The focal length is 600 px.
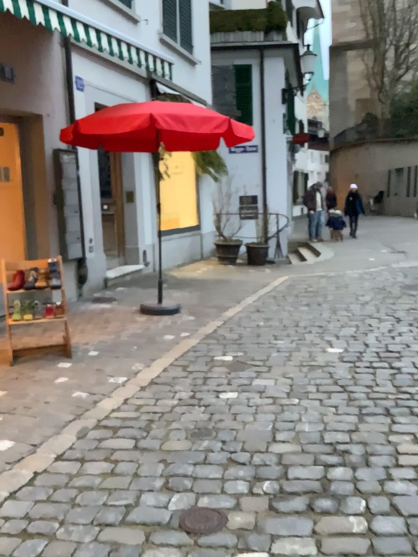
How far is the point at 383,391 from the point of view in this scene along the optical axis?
3.71m

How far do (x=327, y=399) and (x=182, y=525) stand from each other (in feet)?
4.94

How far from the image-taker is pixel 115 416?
354 centimetres

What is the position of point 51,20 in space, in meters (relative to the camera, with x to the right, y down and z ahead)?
(-1.12, -1.83, 4.20)

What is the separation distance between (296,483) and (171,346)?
91.5 inches

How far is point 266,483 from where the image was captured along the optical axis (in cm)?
268

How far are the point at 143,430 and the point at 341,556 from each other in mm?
1478

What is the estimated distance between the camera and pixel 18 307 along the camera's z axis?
4.65 metres

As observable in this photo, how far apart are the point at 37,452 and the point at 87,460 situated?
11.5 inches

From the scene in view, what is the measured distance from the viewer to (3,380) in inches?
164

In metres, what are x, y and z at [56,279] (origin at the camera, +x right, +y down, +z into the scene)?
(-1.23, 0.01, 4.86)

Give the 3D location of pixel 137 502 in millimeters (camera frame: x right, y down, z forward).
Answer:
(-305, 961, 2582)

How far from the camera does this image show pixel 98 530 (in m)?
2.39

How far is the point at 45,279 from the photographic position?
4.83 m

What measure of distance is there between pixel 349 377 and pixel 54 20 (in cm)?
324

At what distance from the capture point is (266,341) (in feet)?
16.2

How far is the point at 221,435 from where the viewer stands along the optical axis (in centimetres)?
321
